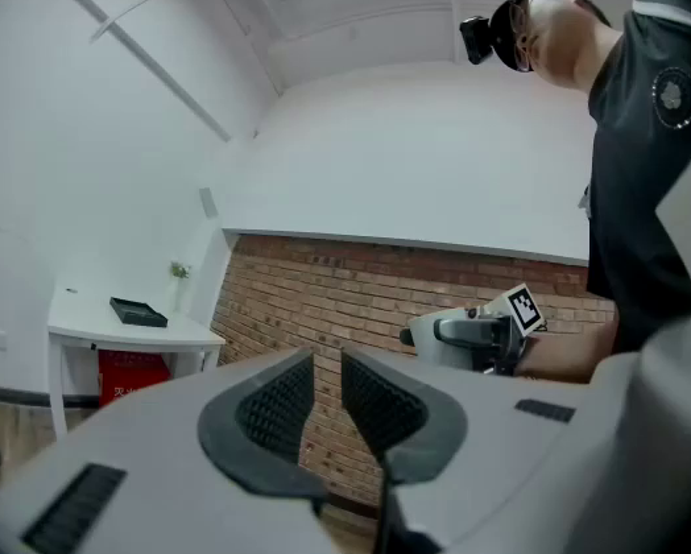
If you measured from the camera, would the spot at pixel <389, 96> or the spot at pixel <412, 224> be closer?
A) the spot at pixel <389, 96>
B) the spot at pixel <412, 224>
B
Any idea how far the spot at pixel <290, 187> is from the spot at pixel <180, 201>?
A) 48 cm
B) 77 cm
B
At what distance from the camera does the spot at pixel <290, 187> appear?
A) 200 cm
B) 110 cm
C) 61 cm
B
